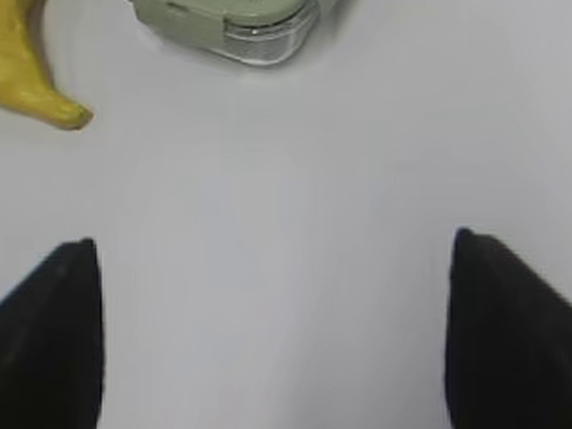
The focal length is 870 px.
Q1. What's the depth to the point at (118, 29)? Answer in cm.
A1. 44cm.

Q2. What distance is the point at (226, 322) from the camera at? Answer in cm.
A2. 36cm.

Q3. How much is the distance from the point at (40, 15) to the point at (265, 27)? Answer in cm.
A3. 14cm.

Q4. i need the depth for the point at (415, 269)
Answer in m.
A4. 0.37m.

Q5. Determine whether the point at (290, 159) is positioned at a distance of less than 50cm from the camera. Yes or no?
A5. Yes.

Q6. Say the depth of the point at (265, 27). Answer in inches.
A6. 15in.

